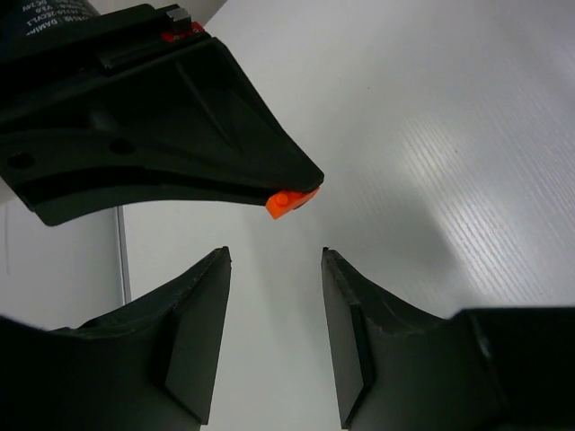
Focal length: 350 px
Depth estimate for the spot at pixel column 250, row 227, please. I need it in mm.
approx. 425 millimetres

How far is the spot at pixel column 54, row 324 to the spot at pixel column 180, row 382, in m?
approx. 0.560 metres

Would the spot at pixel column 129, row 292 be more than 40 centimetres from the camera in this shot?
yep

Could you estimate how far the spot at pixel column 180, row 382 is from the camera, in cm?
approx. 8.5 centimetres

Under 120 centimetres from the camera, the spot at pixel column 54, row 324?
yep

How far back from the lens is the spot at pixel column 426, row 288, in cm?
approx. 29.0 centimetres

